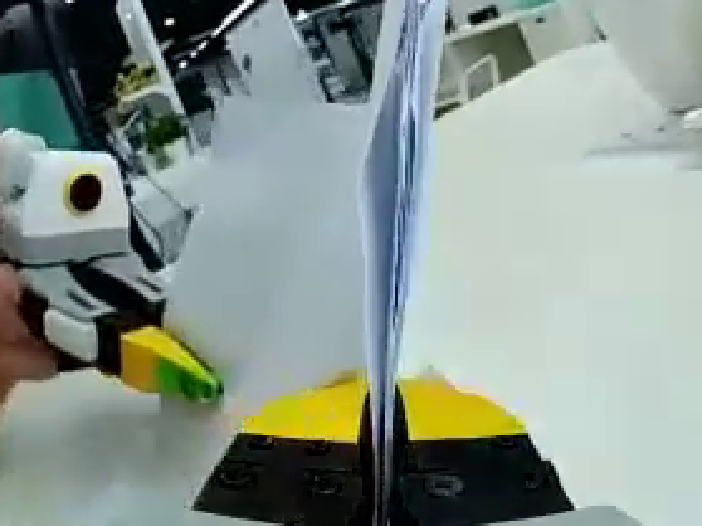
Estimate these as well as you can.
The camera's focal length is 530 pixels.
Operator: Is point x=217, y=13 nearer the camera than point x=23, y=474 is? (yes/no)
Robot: No
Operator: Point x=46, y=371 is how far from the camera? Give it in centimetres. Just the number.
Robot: 30.9
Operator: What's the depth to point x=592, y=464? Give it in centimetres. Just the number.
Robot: 16.7
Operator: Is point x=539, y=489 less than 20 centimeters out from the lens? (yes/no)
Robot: Yes
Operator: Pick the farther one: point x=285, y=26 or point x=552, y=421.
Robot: point x=285, y=26
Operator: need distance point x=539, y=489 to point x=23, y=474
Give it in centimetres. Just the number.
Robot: 36.7
